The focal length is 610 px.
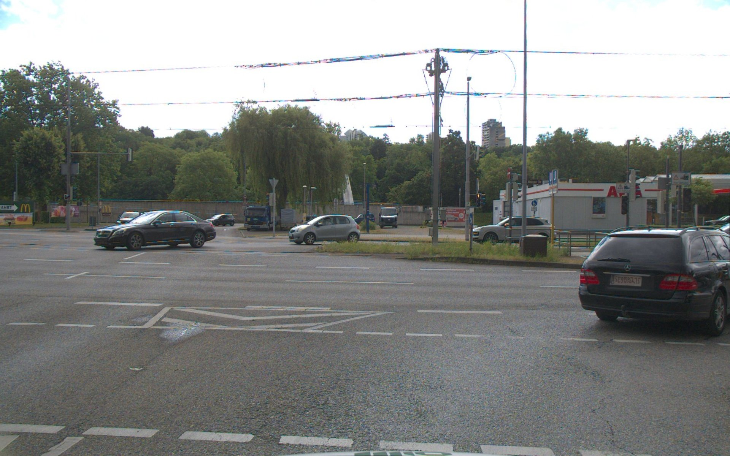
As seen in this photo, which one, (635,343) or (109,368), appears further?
(635,343)

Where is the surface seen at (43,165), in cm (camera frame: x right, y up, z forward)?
(-2920, 497, 5473)

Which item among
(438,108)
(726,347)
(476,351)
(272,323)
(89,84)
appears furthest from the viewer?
(89,84)

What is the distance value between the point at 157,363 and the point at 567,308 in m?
7.46

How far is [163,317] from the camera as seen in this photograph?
952 centimetres

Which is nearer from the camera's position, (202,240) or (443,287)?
(443,287)

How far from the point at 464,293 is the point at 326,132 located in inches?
2617

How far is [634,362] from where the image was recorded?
6964 mm

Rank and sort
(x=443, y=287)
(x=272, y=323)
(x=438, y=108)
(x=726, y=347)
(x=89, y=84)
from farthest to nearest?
(x=89, y=84) > (x=438, y=108) > (x=443, y=287) > (x=272, y=323) > (x=726, y=347)

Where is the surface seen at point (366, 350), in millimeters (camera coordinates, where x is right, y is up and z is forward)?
(-57, -1453, 7405)

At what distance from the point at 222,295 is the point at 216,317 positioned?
2.77 meters

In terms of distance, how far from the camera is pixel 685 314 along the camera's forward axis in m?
8.11

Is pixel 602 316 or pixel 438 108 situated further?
pixel 438 108

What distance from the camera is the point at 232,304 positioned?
10950 mm

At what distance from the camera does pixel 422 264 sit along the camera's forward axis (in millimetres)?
19211

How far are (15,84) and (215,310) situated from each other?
2480 inches

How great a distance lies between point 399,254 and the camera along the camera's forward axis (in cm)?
2301

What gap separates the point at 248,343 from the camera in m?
7.66

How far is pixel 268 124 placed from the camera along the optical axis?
6922 centimetres

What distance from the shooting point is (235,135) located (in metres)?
67.0

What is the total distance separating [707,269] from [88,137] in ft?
234

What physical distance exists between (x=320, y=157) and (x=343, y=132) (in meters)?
9.71

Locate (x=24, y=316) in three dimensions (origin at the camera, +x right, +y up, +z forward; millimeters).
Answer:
(-5312, -1351, 9403)
